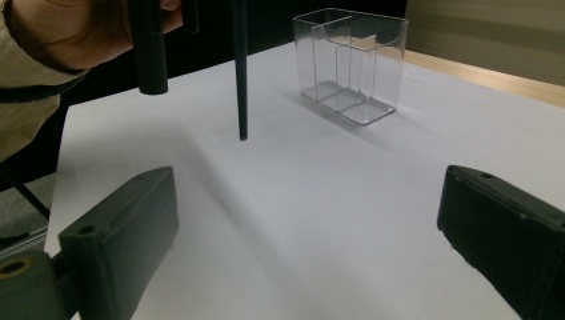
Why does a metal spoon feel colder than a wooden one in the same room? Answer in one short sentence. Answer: Metal conducts heat away from your hand faster than wood does.
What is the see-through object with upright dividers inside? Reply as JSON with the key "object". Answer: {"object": "clear divided container"}
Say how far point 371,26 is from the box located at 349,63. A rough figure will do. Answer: Roughly 0.07 m
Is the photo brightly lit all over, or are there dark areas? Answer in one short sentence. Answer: There are dark areas, with soft shadows on the white surface and a very dark background behind it.
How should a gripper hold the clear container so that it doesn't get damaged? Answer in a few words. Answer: Gently, by its outer sides.
